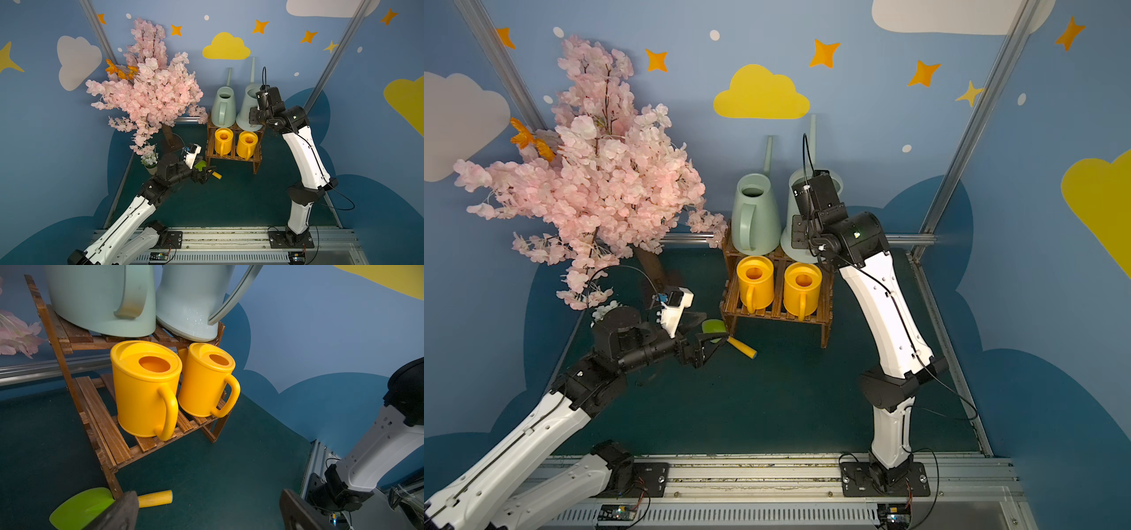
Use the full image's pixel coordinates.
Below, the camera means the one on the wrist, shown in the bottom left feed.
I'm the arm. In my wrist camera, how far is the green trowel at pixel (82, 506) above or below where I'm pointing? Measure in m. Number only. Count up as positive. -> -0.187
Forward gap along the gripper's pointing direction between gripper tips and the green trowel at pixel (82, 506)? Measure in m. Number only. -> 0.098
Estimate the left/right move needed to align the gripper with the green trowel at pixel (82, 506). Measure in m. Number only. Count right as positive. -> -0.230
